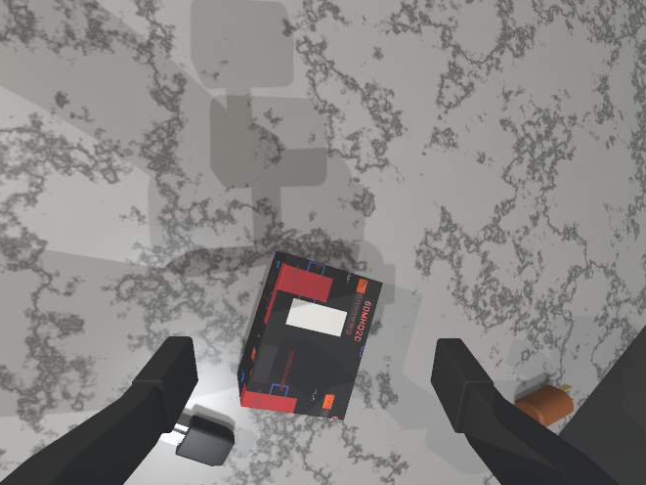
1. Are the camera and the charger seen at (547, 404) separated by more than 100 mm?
yes
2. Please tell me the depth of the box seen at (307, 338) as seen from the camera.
166 mm
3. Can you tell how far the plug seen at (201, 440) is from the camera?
175 mm
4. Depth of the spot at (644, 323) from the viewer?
345 mm
